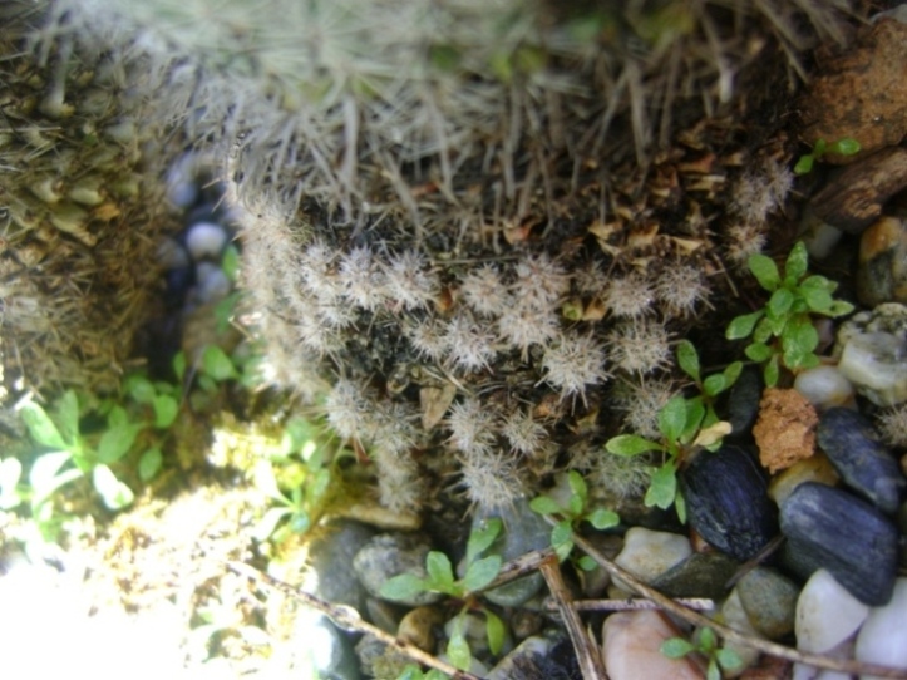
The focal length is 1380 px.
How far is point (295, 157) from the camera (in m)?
0.228
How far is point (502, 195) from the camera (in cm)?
22.2
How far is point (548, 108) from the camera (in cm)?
20.8
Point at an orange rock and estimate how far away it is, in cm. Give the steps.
Position in the image: (784, 428)
Edge pixels: (779, 469), (788, 390)
Size in pixels = √((788 - 779)² + (469 - 390)²) = 80 px
True size ≈ 1.4 cm
Distance from the camera = focal length × true size / size in pixels = 1380 × 1.4 / 80 = 24.1 cm
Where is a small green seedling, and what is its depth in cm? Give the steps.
Position in the image: (681, 429)
Edge pixels: (645, 502), (735, 361)
Size in pixels = √((735 - 645)² + (502 - 361)²) = 167 px
True size ≈ 3.0 cm
Distance from the camera = focal length × true size / size in pixels = 1380 × 3.0 / 167 = 24.8 cm
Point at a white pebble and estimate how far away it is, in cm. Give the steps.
Position in the image: (826, 614)
Edge pixels: (813, 651), (836, 581)
Size in pixels = √((836 - 813)² + (651 - 581)²) = 74 px
True size ≈ 1.2 cm
Distance from the camera = focal length × true size / size in pixels = 1380 × 1.2 / 74 = 22.4 cm
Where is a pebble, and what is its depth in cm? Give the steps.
Position in the image: (729, 502)
Edge pixels: (704, 452), (755, 553)
Size in pixels = √((755 - 704)² + (553 - 452)²) = 113 px
True size ≈ 2.1 cm
Distance from the camera = focal length × true size / size in pixels = 1380 × 2.1 / 113 = 25.6 cm
